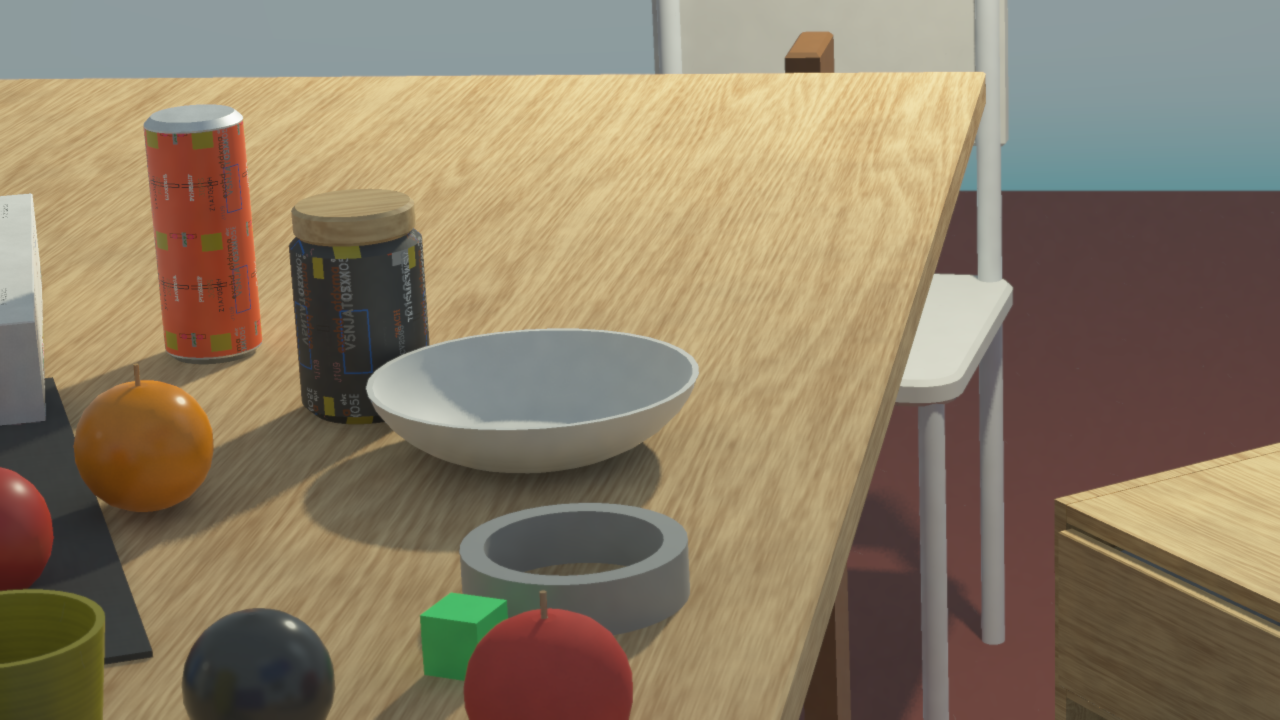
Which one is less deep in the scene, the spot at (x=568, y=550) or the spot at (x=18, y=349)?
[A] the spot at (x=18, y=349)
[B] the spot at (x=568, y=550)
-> B
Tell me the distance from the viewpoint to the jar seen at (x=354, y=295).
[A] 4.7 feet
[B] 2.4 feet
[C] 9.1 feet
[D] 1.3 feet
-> A
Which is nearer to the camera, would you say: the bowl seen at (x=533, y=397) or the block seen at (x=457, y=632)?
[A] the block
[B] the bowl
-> A
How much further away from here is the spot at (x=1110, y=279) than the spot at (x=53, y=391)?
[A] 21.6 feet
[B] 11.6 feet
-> B
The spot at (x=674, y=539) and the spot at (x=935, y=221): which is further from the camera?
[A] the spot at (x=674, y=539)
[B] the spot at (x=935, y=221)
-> B
